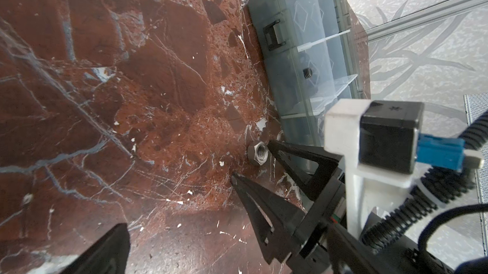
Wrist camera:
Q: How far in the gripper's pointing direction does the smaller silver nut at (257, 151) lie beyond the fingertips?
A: 0.122 metres.
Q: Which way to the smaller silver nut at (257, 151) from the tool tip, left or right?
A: Right.
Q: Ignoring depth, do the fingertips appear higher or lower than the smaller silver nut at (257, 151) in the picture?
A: Lower.
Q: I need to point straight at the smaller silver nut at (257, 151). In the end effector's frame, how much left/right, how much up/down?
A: 0.033 metres right; 0.036 metres down.
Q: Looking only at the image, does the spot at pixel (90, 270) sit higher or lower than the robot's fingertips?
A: Lower.
